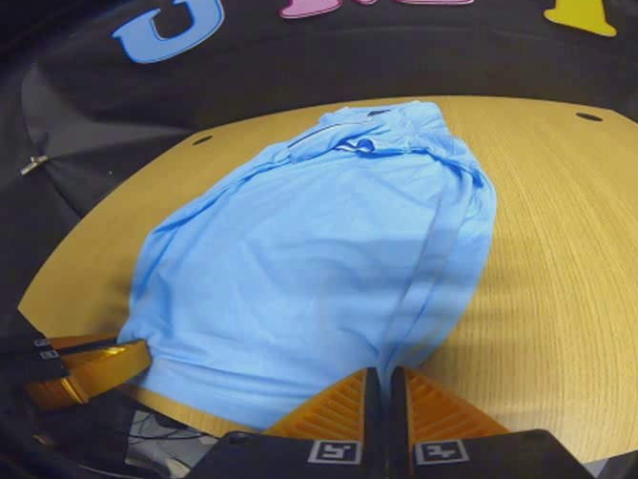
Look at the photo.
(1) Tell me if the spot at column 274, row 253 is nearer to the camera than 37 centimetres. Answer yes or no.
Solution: yes
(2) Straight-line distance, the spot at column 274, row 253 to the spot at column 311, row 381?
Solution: 12.8 centimetres
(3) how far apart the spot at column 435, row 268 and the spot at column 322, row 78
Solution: 65.2 centimetres
